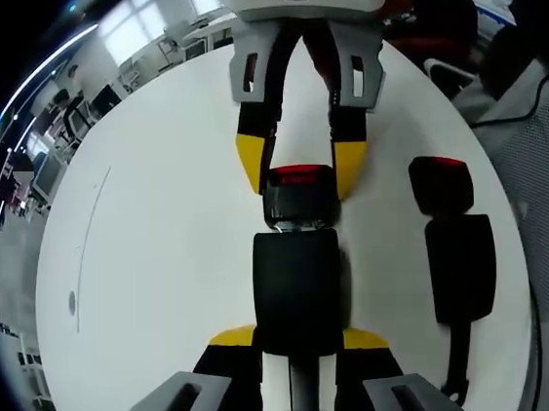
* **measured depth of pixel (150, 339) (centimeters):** 13.6
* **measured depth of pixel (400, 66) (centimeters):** 23.8
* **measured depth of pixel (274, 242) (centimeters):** 11.5
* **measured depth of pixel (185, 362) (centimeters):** 12.2
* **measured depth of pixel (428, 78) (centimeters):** 21.5
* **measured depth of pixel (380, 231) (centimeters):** 13.7
